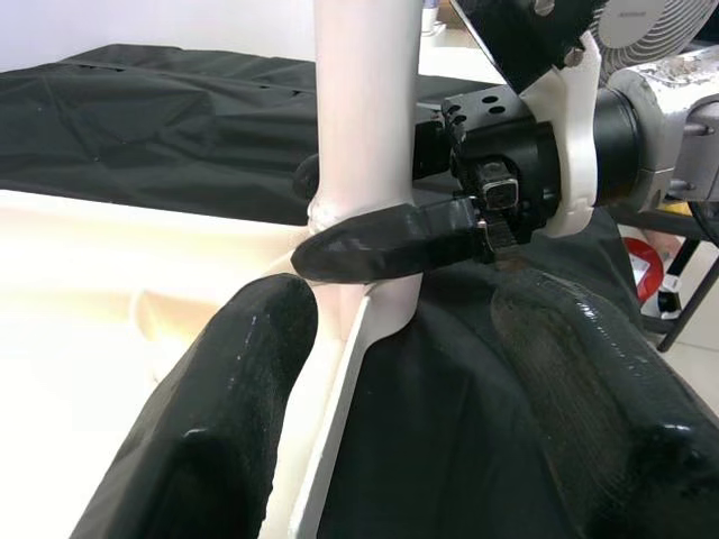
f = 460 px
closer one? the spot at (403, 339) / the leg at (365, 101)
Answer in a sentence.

Between the spot at (403, 339) and the leg at (365, 101), the one closer to the camera is the leg at (365, 101).

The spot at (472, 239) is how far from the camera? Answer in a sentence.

Measured from the camera, the spot at (472, 239) is 16.8cm away.

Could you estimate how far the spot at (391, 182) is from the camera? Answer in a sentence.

In camera coordinates, the spot at (391, 182) has a depth of 18.4cm.

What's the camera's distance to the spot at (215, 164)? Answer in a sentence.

The spot at (215, 164) sits 36.1cm from the camera.

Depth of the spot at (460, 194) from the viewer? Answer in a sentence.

The estimated depth of the spot at (460, 194) from the camera is 19.0cm.

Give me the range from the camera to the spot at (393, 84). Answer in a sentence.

In camera coordinates, the spot at (393, 84) has a depth of 16.8cm.

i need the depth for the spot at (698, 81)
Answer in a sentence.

Along the camera's viewing axis, the spot at (698, 81) is 16.4cm out.

